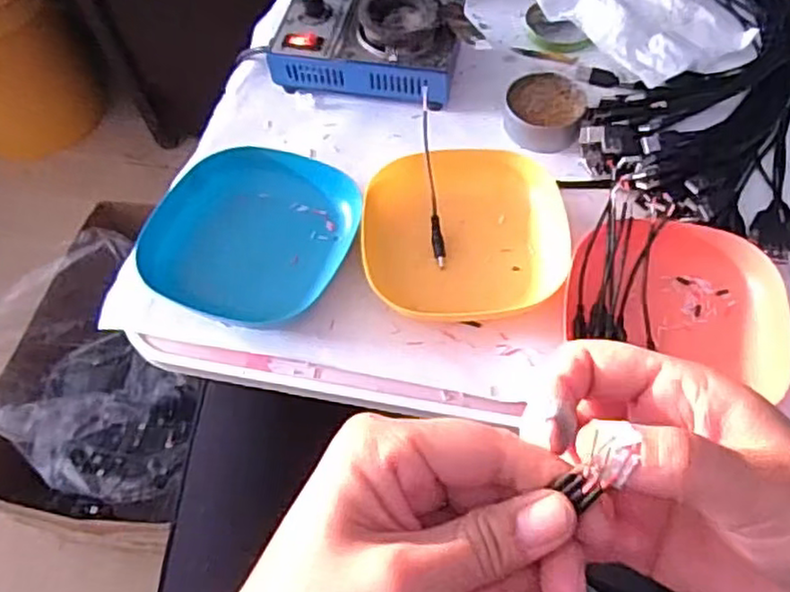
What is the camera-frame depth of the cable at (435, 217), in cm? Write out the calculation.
Edges: (422, 88), (443, 267)
Actual size parallel to the image plane ≈ 13.7 cm
Size in pixels = sqrt((443 - 422)^2 + (267 - 88)^2) = 180 px
Focal length ≈ 690 px
Distance from the camera = focal length * actual size / size in pixels = 690 * 13.7 / 180 = 52.5 cm
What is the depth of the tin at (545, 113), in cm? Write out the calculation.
Edges: (503, 111), (585, 111)
Actual size parallel to the image plane ≈ 6.6 cm
Size in pixels = 585 - 503 = 82 px
Distance from the camera = focal length * actual size / size in pixels = 690 * 6.6 / 82 = 55.5 cm
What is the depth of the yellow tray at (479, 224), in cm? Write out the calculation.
Edges: (360, 235), (571, 235)
Actual size parallel to the image plane ≈ 15.1 cm
Size in pixels = 571 - 360 = 211 px
Distance from the camera = focal length * actual size / size in pixels = 690 * 15.1 / 211 = 49.4 cm
